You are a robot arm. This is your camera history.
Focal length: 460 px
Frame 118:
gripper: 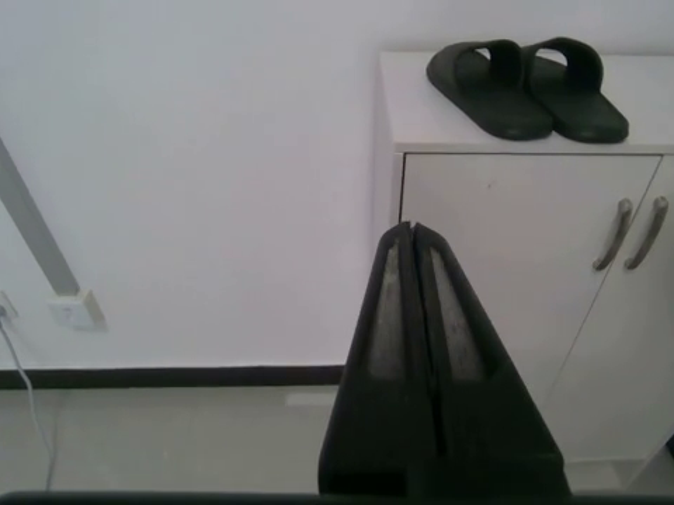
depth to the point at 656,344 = 53.4 cm
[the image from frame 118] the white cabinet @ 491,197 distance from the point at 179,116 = 43.9 cm
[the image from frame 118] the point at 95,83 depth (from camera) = 60.3 cm
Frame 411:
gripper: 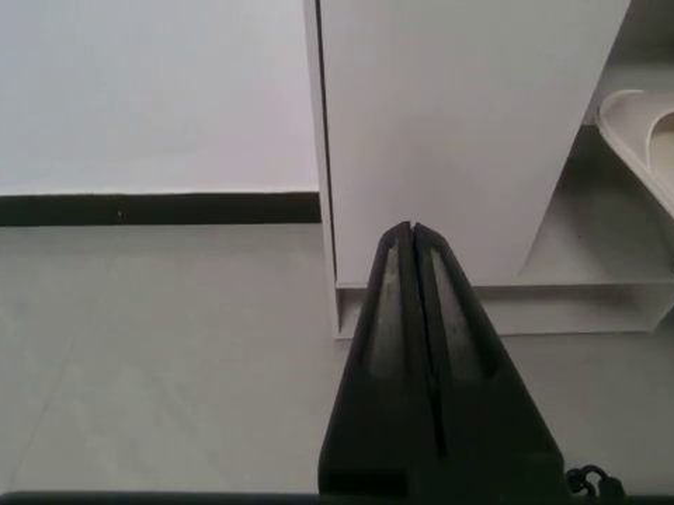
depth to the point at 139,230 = 76.6 cm
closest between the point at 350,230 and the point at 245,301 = the point at 350,230
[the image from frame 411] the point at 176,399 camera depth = 59.6 cm
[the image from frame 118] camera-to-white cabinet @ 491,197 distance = 39.2 cm
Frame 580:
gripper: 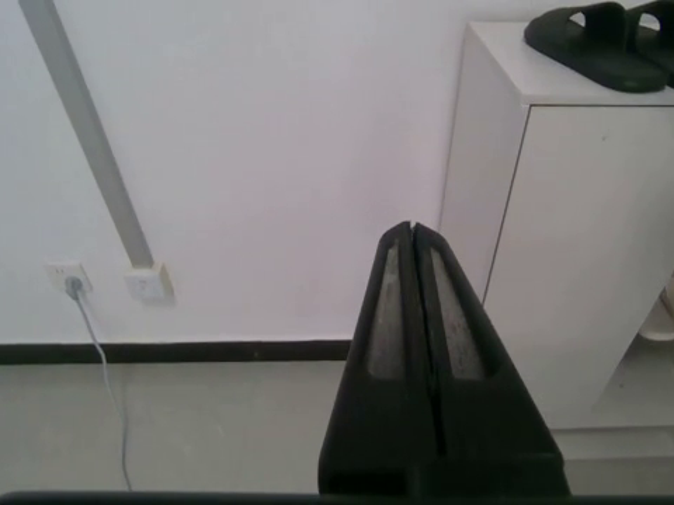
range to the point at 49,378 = 98.0 cm
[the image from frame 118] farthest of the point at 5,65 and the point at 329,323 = the point at 329,323
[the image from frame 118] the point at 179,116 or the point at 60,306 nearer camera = the point at 179,116
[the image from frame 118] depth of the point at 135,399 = 96.1 cm
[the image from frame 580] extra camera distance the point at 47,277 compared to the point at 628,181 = 43.5 cm
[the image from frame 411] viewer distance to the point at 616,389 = 58.1 cm
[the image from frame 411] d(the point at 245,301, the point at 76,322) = 23.9 cm
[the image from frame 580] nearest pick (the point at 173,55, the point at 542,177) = the point at 542,177
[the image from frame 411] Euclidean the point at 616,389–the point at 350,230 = 43.7 cm
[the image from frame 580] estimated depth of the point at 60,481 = 83.1 cm
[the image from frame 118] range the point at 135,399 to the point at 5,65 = 64.8 cm
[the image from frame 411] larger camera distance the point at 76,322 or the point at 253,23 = the point at 76,322
